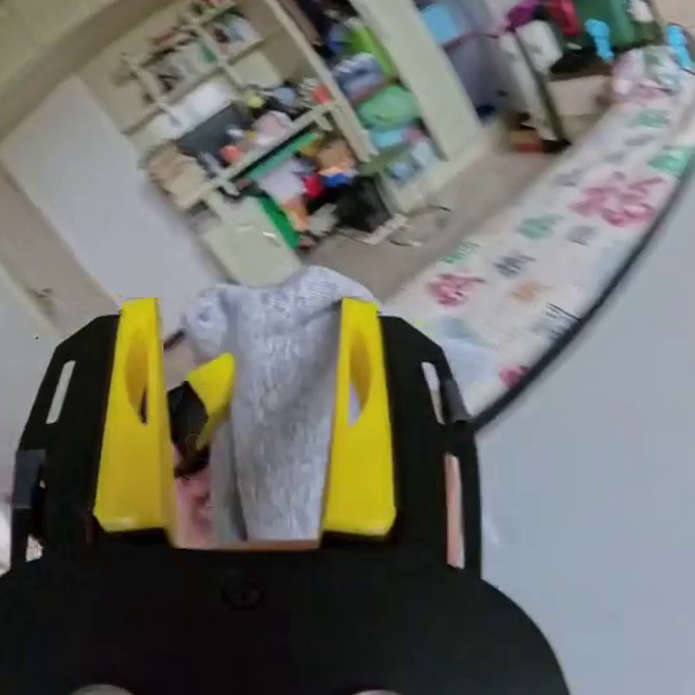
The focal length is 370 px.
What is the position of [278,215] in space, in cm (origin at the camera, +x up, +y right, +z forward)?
(92.5, -46.2, 244.5)

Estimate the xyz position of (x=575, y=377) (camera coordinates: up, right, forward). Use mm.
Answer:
(-46, 313, 469)

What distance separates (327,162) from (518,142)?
1.339 meters

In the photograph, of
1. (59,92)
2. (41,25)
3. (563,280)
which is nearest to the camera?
(563,280)

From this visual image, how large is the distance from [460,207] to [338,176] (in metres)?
0.826

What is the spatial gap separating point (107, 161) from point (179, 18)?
1.275m

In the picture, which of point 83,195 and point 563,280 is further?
point 83,195

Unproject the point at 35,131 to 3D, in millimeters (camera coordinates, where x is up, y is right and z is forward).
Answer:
(1671, -2326, 1820)

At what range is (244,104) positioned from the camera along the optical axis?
2.241 m

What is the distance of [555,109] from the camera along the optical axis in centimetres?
165.1

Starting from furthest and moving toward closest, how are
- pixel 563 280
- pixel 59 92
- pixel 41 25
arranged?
pixel 59 92
pixel 41 25
pixel 563 280

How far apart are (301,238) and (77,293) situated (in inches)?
69.59

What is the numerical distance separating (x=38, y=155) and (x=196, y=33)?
1.584m

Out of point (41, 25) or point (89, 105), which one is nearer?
point (41, 25)

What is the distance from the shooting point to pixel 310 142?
91.94 inches

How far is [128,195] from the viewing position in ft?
7.674

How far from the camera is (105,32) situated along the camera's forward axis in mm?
1569

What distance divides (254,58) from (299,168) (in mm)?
969

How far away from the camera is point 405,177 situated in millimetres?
2435

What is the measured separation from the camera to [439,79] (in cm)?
213.8

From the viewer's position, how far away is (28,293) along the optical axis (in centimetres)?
154.7

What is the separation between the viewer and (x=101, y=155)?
2121 mm

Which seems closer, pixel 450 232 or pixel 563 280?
pixel 563 280
